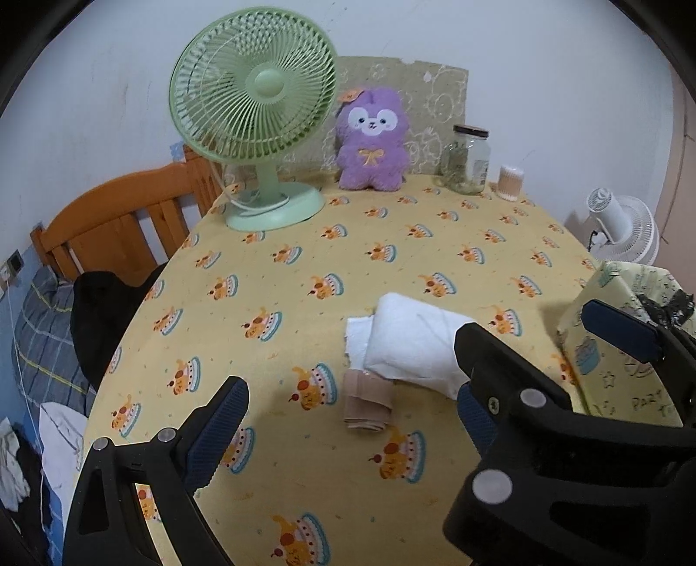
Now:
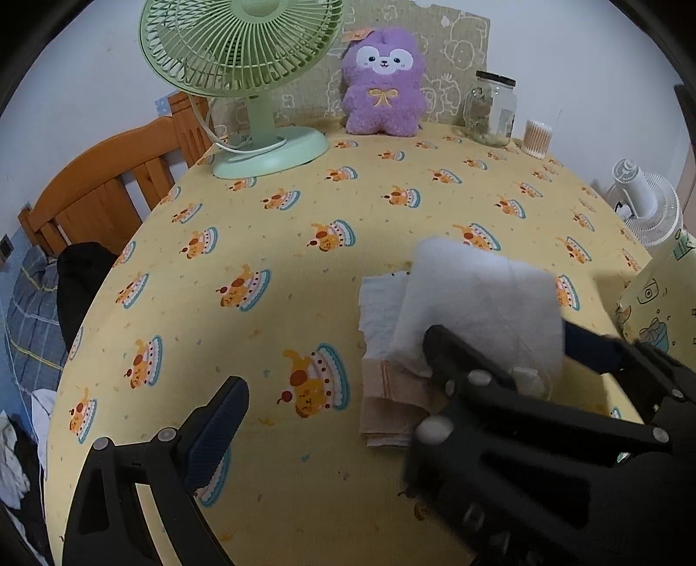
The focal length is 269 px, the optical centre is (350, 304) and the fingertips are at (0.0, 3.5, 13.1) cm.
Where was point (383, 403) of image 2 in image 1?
[358, 400]
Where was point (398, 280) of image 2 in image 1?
[371, 320]
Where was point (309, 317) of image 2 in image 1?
[310, 345]
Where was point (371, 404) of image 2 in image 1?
[350, 399]
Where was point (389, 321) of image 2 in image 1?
[365, 347]
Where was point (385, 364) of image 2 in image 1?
[360, 374]
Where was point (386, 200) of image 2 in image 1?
[368, 256]
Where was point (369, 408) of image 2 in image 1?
[350, 403]
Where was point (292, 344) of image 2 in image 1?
[298, 363]
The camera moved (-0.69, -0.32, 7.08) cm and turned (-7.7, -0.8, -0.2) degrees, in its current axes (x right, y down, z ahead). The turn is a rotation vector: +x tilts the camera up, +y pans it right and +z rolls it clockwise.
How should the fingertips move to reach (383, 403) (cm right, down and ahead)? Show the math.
Match in image 1: (358, 400)
Lens distortion: small
Without the rotation = (358, 400) rotated by (7.7, 0.8, 0.2) degrees = (361, 361)
Shift in y = 361 - 403 = -42 px
Pixels from centre = 361 - 304 = 57 px
Depth = (focal length × move down - pixels from centre × move ahead) / shift = (269 × (-0.32) - 57 × 7.08) / (-42) = (-86.08 - 403.56) / (-42) = -489.64 / (-42) = 11.7 cm
Right of the camera ≈ 1.5 cm
Down from the camera ≈ 4.5 cm
From the fingertips = (right, down, depth) - fingertips = (1.5, 4.5, 11.7) - (0.0, 3.5, 13.1) = (1.5, 1.0, -1.4) cm
Is that point where the fingertips would close? yes
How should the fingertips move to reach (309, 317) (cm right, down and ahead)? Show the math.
Match in image 1: (310, 345)
Lens distortion: small
Without the rotation = (310, 345) rotated by (7.7, 0.8, 0.2) degrees = (314, 308)
Shift in y = 308 - 317 = -9 px, too small to triangulate
Depth ≈ 15.4 cm
Right of the camera = (x - centre x) × depth / focal length = (309 - 350) × 15.4 / 269 = -2.3 cm
Down from the camera = (y - centre y) × depth / focal length = (317 - 304) × 15.4 / 269 = 0.7 cm
From the fingertips = (right, down, depth) - fingertips = (-2.3, 0.7, 15.4) - (0.0, 3.5, 13.1) = (-2.3, -2.8, 2.3) cm
Is that point where the fingertips would close? no
